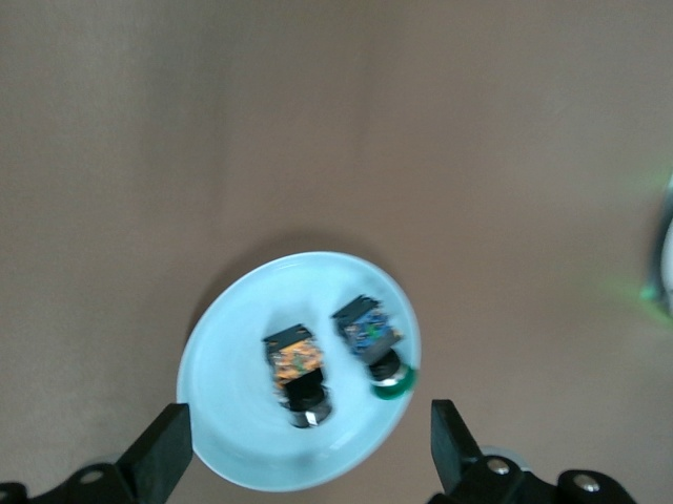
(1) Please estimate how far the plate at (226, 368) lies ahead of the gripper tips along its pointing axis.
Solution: 4.7 inches
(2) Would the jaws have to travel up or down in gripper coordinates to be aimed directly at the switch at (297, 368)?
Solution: Down
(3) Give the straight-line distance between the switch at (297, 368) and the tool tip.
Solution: 4.6 inches
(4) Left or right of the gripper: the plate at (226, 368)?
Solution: Left
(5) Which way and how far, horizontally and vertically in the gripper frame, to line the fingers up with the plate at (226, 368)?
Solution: 2.8 inches left, then 1.1 inches down
